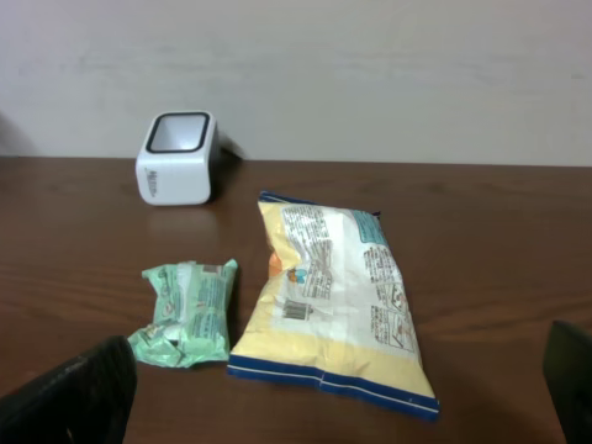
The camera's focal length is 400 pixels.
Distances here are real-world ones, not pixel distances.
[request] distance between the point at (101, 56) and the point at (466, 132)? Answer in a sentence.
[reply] My estimate is 53 centimeters.
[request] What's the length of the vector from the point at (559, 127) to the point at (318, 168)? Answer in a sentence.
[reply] It's about 35 centimeters.
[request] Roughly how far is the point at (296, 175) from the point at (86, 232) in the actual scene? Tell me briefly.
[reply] Around 27 centimeters, point to point.
